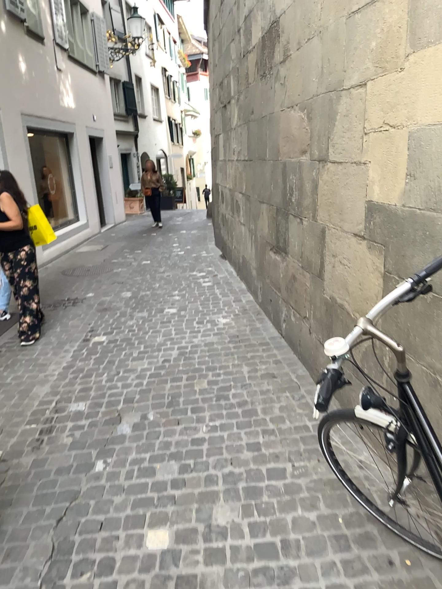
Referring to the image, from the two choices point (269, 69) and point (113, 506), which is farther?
point (269, 69)

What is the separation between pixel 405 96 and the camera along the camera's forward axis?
6.17 ft

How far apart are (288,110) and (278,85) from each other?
1.08 feet

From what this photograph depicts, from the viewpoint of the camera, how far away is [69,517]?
85.7 inches

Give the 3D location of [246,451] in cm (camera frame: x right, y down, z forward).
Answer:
(13, 83, 251)

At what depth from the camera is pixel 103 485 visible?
236 cm

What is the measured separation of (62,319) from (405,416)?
4.10 meters

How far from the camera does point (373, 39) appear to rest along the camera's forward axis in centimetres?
210

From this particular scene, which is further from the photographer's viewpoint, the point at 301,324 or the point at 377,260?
the point at 301,324

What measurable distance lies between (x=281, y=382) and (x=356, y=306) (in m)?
0.97

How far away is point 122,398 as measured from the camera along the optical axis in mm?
3207

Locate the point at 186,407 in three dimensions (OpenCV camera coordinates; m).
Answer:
(-0.20, 0.72, 3.00)

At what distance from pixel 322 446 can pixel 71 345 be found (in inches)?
115

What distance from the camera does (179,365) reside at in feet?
11.8

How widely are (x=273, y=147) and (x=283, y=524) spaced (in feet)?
8.88

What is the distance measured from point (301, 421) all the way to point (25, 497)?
1.45 metres

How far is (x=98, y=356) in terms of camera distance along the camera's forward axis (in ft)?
12.9

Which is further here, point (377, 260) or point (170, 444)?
point (170, 444)

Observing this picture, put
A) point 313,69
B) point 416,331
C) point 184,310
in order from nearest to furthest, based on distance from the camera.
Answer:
point 416,331 → point 313,69 → point 184,310

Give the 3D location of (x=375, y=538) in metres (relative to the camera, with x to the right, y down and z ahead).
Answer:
(0.59, 0.95, 1.87)

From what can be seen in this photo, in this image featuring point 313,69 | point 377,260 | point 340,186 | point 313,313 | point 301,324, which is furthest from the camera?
point 301,324

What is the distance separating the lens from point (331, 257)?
109 inches

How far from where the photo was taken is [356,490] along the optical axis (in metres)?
1.92
